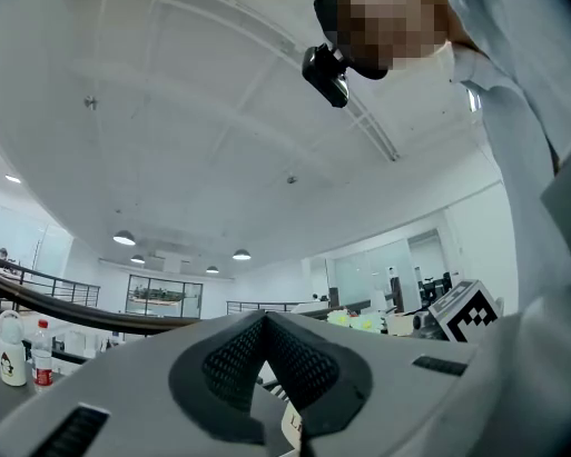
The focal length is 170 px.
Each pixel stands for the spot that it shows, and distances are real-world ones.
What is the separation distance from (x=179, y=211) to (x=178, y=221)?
660 millimetres

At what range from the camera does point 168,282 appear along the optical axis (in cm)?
588.8

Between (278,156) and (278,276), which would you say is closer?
(278,156)

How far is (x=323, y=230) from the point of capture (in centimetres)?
412.1

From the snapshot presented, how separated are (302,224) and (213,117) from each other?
334.5 centimetres

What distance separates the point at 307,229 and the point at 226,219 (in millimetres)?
2566

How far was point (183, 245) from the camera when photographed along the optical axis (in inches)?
248.18

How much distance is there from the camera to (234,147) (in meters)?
2.863

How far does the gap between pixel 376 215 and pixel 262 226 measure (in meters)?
3.664

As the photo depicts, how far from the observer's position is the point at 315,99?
7.021ft

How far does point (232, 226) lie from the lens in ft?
18.265

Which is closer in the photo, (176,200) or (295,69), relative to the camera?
(295,69)

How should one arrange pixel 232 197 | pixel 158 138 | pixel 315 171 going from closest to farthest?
pixel 158 138, pixel 315 171, pixel 232 197

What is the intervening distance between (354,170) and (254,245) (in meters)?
4.221

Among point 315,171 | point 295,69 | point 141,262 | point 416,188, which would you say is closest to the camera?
point 295,69

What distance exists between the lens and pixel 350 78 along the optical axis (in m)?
1.640

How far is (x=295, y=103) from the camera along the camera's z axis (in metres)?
2.205

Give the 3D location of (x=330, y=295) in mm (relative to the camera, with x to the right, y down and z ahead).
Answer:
(1040, 1539, 3723)

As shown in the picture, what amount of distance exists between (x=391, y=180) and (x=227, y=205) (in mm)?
4004

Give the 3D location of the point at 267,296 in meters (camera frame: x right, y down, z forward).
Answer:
(-0.595, 2.375, 5.619)

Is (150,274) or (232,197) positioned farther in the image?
(150,274)

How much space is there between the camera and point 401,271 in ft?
13.869

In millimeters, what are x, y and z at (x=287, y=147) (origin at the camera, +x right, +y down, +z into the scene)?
(56, -1437, 2805)
